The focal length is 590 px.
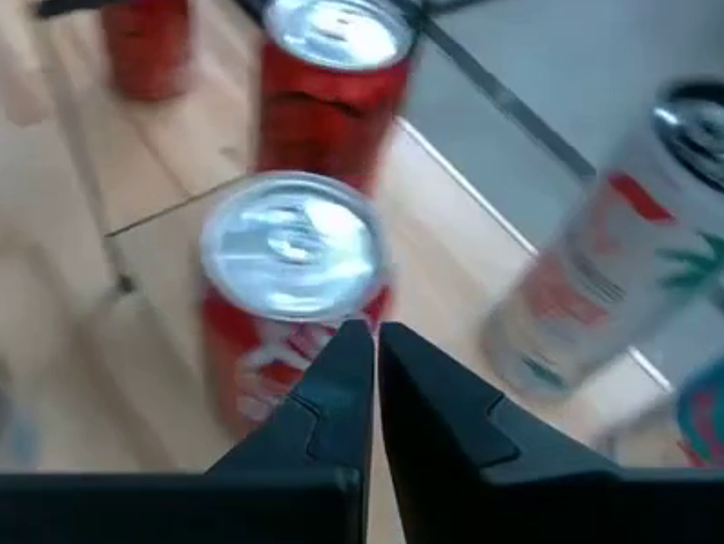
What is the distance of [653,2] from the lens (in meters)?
2.309

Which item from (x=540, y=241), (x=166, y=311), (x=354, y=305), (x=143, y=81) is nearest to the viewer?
(x=354, y=305)

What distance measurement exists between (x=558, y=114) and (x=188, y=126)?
1666mm

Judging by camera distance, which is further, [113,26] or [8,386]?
[113,26]

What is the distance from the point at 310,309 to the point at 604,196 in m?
0.112

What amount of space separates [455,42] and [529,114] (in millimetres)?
381

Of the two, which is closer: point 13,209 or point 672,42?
point 13,209

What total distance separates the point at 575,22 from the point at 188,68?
2.109m

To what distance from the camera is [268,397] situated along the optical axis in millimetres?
199

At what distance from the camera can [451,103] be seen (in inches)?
71.36

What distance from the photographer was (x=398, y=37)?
0.242 m

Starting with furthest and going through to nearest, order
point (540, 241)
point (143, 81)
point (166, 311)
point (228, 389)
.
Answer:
point (540, 241) → point (143, 81) → point (166, 311) → point (228, 389)

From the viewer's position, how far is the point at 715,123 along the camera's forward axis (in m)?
0.192

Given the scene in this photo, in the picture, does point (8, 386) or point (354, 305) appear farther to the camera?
point (8, 386)

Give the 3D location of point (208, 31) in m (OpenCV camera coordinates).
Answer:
(-0.127, -0.199, 0.477)

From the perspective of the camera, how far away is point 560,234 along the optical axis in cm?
23.8

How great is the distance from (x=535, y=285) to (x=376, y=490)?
11.2 centimetres

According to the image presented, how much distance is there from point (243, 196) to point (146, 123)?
0.888 feet

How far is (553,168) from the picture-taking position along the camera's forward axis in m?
1.723

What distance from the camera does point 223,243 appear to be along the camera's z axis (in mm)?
172

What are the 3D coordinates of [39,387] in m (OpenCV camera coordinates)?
(-0.170, 0.061, 0.304)

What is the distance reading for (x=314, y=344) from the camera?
0.173 meters

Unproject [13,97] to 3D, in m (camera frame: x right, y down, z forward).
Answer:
(-0.250, -0.125, 0.406)
